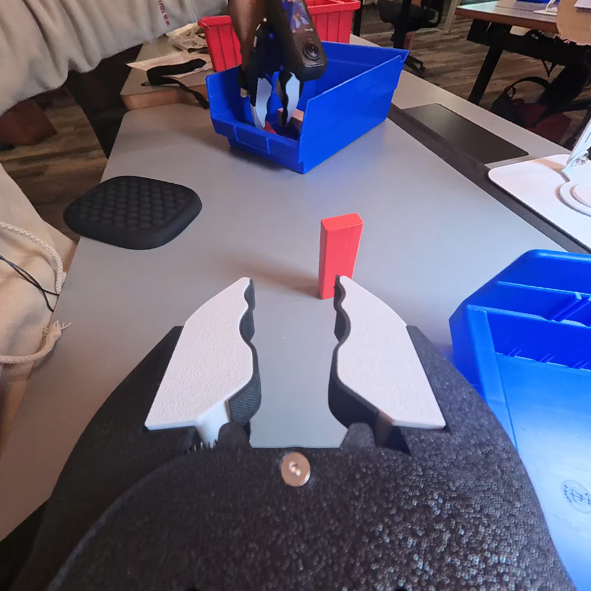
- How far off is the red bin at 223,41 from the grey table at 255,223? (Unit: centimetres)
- 64.7 cm
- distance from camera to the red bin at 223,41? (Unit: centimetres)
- 63.8 cm
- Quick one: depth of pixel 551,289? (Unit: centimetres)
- 15.7 cm
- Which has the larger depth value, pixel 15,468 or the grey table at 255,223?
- the grey table at 255,223
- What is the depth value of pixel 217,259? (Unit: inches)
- 11.8 in
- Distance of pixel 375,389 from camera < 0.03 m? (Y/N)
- N
